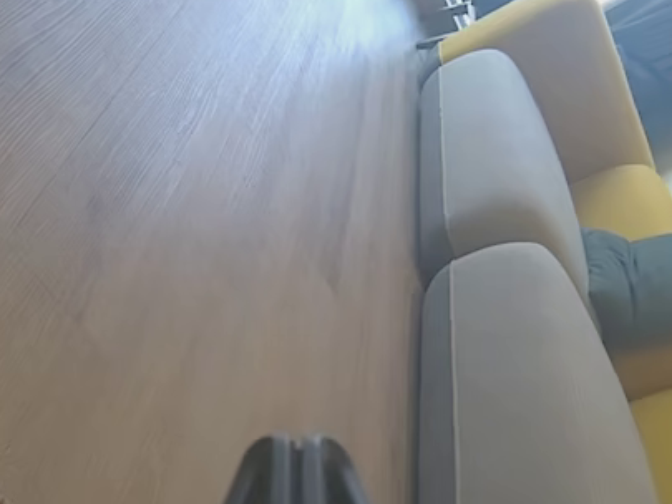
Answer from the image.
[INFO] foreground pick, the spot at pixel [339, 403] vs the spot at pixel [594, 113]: the spot at pixel [339, 403]
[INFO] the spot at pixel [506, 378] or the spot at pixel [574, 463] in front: the spot at pixel [574, 463]
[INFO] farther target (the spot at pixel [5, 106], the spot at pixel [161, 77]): the spot at pixel [161, 77]
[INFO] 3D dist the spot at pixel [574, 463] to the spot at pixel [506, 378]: 0.25 meters
